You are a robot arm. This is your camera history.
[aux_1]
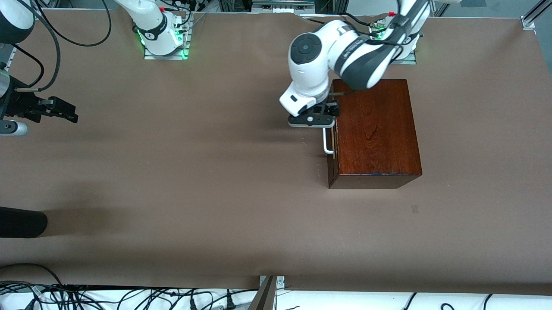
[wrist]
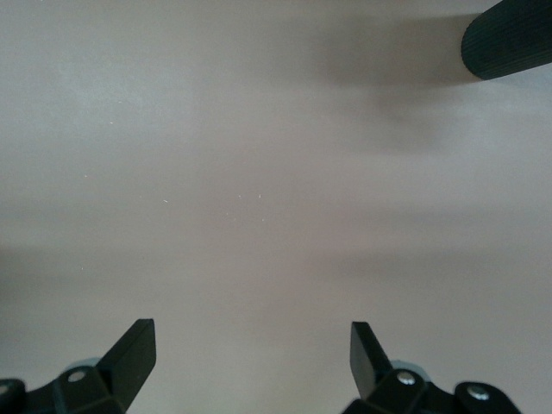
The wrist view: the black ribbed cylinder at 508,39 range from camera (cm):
38.9
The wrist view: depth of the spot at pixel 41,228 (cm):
54.7
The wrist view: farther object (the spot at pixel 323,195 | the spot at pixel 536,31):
spot at pixel 323,195
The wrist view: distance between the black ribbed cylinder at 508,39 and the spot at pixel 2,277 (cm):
82.6
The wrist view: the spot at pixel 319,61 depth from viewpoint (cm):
49.7
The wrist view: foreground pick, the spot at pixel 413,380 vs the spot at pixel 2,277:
spot at pixel 413,380
